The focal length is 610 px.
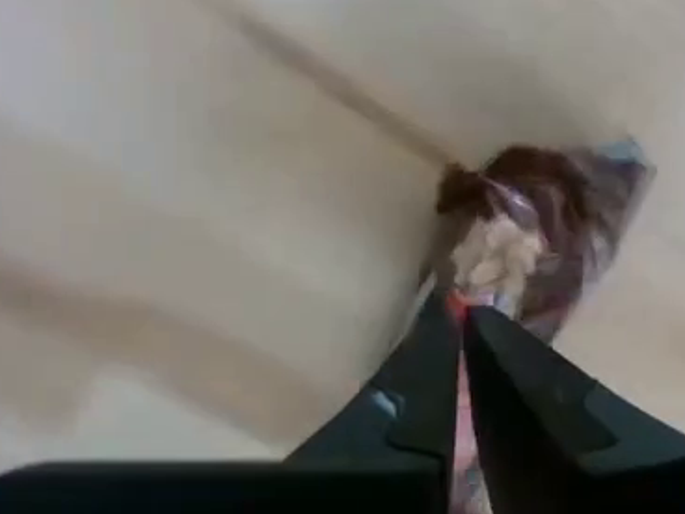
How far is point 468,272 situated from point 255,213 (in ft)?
0.14

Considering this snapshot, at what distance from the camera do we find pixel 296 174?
119mm

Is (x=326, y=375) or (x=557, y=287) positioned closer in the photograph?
(x=557, y=287)

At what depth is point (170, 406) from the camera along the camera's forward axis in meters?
0.15

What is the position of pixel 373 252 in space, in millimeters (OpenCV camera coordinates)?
(7, -1, 125)

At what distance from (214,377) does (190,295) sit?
0.02m

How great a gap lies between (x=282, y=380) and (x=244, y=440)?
2.1 cm

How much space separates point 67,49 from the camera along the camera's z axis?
0.371 ft

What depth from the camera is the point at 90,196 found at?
126 millimetres

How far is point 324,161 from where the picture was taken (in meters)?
0.12

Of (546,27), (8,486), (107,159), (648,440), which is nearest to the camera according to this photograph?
(8,486)

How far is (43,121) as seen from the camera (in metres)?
0.12

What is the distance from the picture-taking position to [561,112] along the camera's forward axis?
0.355 feet

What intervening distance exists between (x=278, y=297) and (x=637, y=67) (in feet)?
0.28

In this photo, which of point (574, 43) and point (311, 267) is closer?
point (574, 43)

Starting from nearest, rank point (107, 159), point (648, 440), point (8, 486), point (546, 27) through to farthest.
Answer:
point (8, 486) → point (648, 440) → point (546, 27) → point (107, 159)

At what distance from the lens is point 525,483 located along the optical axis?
0.240 ft

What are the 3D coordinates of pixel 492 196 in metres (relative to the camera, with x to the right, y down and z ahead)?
(0.028, -0.011, 0.109)

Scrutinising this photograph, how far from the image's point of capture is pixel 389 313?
132mm

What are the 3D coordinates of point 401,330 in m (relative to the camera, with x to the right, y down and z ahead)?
(0.013, 0.016, 0.134)

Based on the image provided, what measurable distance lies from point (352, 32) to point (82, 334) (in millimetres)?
89

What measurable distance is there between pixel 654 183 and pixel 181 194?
9.3 cm
